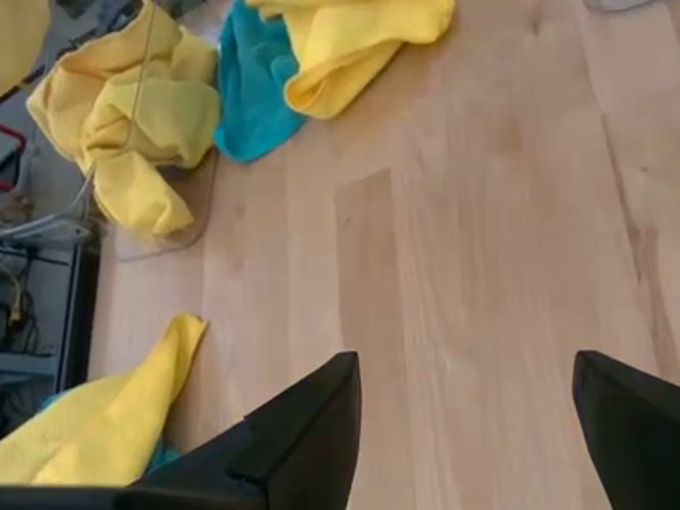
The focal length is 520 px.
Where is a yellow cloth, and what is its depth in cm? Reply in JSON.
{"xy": [114, 137], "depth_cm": 41.5}
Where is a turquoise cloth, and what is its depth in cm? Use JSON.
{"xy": [260, 122], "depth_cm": 43.2}
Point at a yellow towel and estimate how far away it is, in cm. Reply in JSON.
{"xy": [348, 32], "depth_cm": 35.9}
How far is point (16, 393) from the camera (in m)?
2.285
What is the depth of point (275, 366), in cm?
37.1
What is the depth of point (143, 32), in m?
0.414
